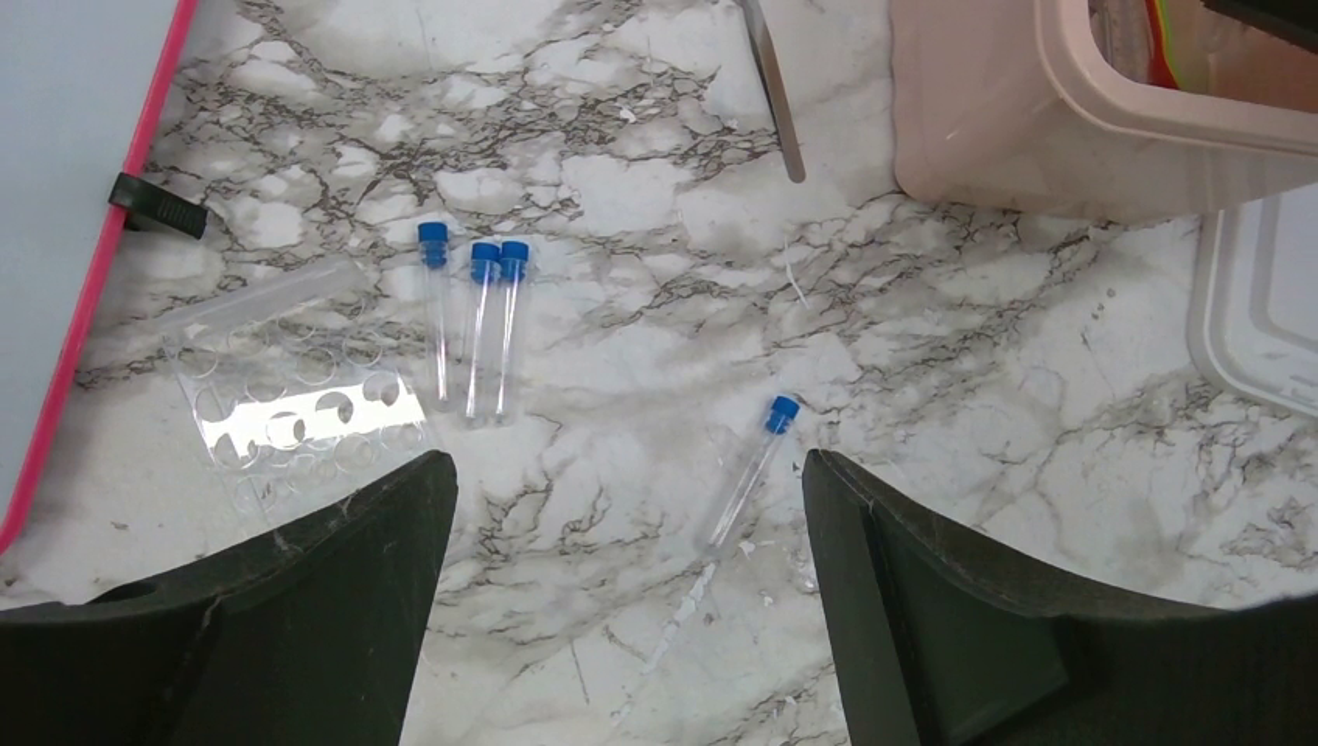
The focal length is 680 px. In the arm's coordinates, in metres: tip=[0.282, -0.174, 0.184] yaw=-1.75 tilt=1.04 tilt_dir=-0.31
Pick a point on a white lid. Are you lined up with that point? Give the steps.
White lid: at (1256, 275)
Going straight down, the gripper lands at: (565, 474)
Offset right in the picture ~ 0.406 m
Offset up in the picture ~ 0.118 m
Picture right, in the arm's axes = (cos(yaw), sin(yaw)) = (cos(-1.75), sin(-1.75)) = (-0.178, -0.984)
Picture up, in the arm's axes = (-sin(yaw), cos(yaw)) = (0.984, -0.178)
Move = offset right * picture right + offset up * picture up = 0.406 * (-0.178, -0.984) + 0.118 * (0.984, -0.178) = (0.044, -0.421) m
New position = tip + move = (0.282, -0.174) + (0.044, -0.421) = (0.326, -0.595) m
Distance to move = sqrt(0.044**2 + (-0.421)**2) = 0.423 m
Lined up (within 0.02 m)? 0.423 >= 0.02, so no
